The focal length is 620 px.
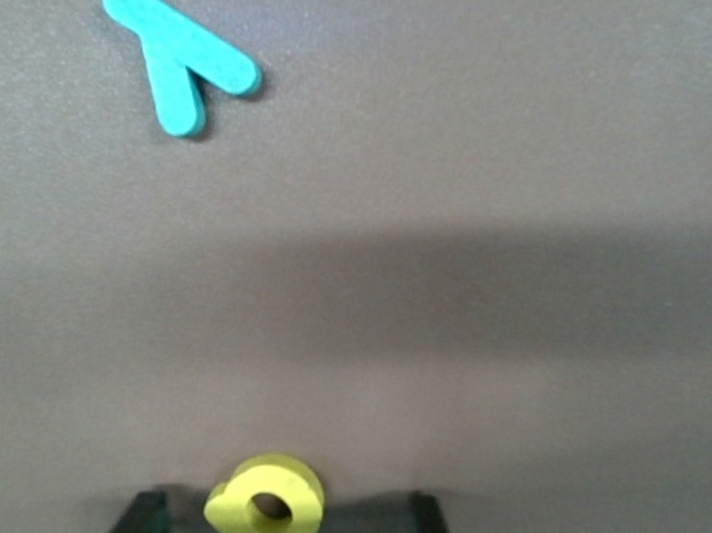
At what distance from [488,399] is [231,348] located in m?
0.063

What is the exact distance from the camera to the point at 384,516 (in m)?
0.153

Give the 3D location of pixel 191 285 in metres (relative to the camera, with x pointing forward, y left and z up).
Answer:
(0.143, 0.039, -0.005)

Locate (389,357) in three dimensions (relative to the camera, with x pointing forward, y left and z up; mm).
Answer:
(147, -8, -22)

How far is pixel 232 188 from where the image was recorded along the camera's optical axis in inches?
5.53

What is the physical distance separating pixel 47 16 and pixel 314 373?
99 millimetres

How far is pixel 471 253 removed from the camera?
14.4cm

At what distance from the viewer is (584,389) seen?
0.149m

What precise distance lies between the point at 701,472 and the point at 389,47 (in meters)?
0.126

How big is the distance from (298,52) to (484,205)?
5.3 centimetres

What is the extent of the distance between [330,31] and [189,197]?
0.048 metres

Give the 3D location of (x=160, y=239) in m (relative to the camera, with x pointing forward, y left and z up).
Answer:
(0.142, 0.045, 0.006)

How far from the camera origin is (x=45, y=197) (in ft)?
0.459

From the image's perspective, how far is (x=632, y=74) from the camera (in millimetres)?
139

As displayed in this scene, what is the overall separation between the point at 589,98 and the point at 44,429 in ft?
0.492

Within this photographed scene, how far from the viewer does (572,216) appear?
143mm

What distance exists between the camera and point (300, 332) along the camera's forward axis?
0.145 meters

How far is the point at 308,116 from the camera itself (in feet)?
0.454
